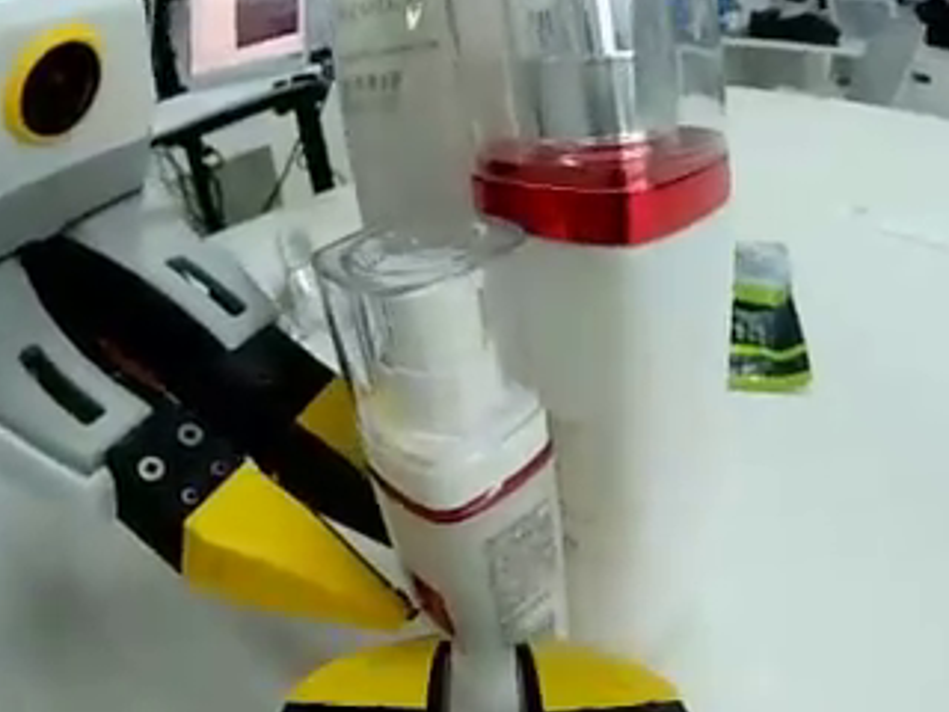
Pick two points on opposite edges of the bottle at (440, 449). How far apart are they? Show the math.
Real size ≈ 3.2 cm
Endpoints: (368, 460), (550, 433)
Apparent size = √((550 - 368)² + (460 - 433)²) = 184 px
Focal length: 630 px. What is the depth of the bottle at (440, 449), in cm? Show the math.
Distance = focal length · real size / apparent size = 630 · 3.2 / 184 = 11.0 cm
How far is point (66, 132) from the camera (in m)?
0.114
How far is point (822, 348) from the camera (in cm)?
26.5
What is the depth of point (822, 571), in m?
0.165
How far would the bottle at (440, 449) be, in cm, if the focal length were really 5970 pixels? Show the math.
Distance = focal length · real size / apparent size = 5970 · 3.2 / 184 = 103.8 cm
